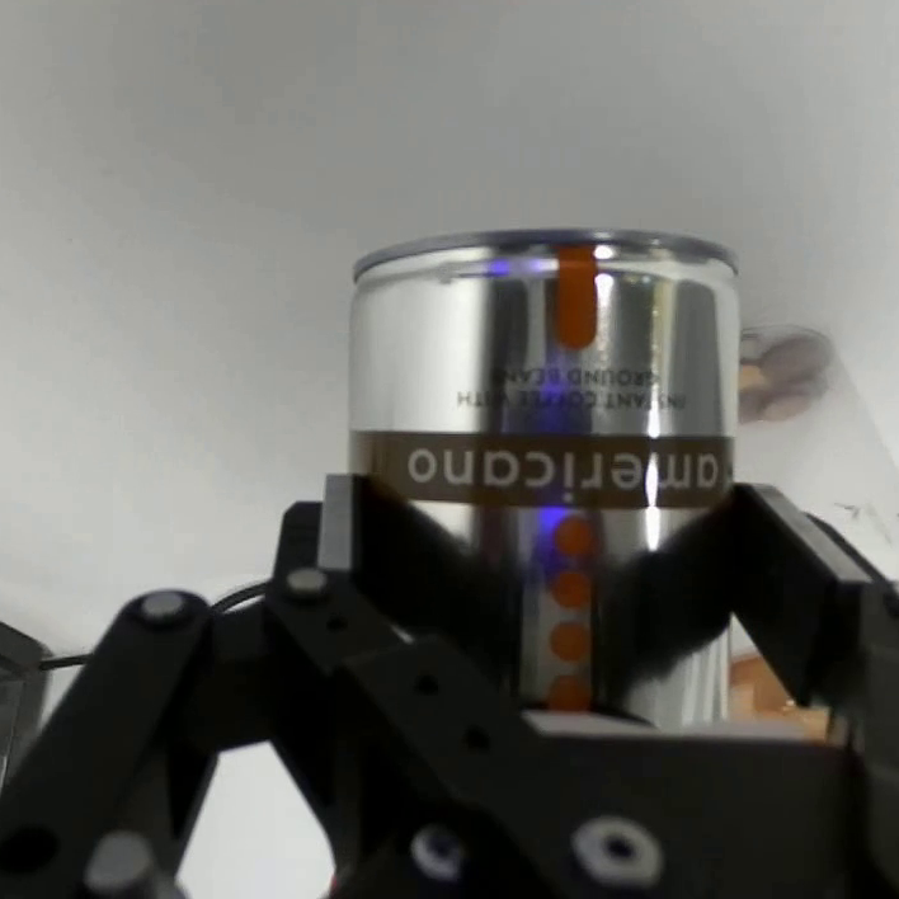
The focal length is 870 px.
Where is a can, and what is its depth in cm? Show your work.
Position in the image: (545, 338)
Opposite edges: (354, 472), (731, 480)
Span in pixels = √((731 - 354)² + (480 - 472)²) = 377 px
True span ≈ 6.6 cm
Depth = focal length × true span / span in pixels = 870 × 6.6 / 377 = 15.2 cm
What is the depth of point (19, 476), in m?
0.434
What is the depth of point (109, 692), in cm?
10.2
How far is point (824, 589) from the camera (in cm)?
13.0
